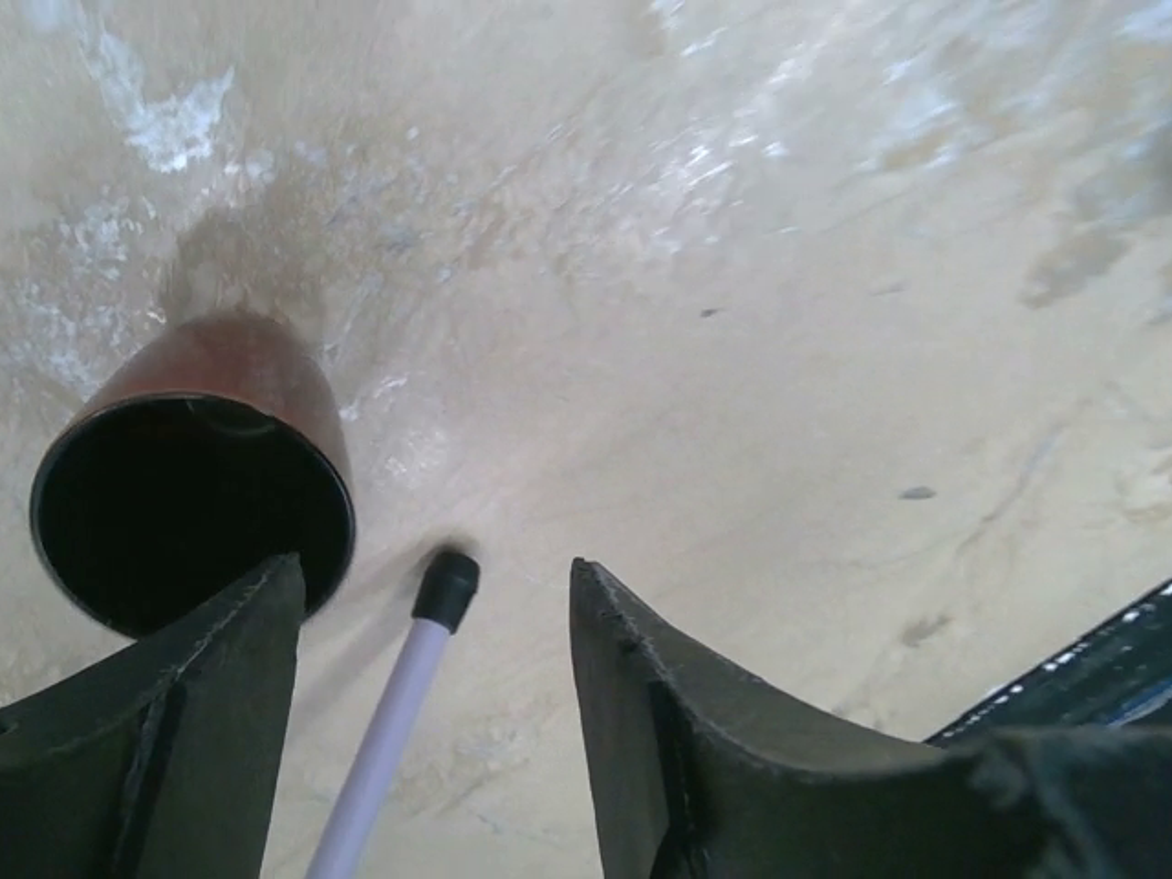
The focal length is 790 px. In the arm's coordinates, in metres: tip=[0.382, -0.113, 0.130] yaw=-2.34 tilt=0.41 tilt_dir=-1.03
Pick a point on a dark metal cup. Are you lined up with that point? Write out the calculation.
Dark metal cup: at (193, 467)
Spot straight below the gripper: (409, 369)
Offset right in the picture ≈ -0.064 m
Offset up in the picture ≈ -0.019 m
Picture right, in the arm's axes = (cos(yaw), sin(yaw)) = (cos(-2.34), sin(-2.34)) = (-0.696, -0.718)
Picture up, in the arm's axes = (-sin(yaw), cos(yaw)) = (0.718, -0.696)
Move = offset right × picture right + offset up × picture up = -0.064 × (-0.696, -0.718) + (-0.019) × (0.718, -0.696) = (0.031, 0.059) m
New position = tip + move = (0.382, -0.113) + (0.031, 0.059) = (0.413, -0.054) m
Distance to move = √(0.031² + 0.059²) = 0.067 m
Lined up (within 0.02 m)? 0.067 ≥ 0.02, so no
